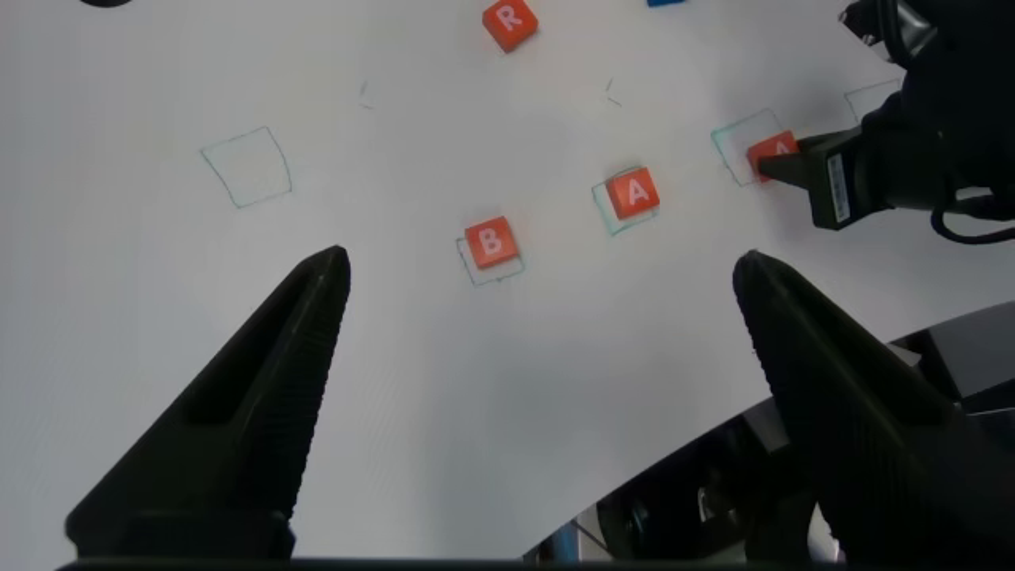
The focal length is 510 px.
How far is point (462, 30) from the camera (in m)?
0.38
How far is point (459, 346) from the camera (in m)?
0.37
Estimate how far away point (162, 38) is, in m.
0.36
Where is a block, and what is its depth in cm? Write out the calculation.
Location: (487, 237)
Endpoints: (483, 222), (499, 264)
Apparent span = √((499 - 483)² + (264 - 222)²) = 45 px
Real span ≈ 3.1 cm
Distance from the camera = focal length · real span / apparent span = 510 · 3.1 / 45 = 35.1 cm
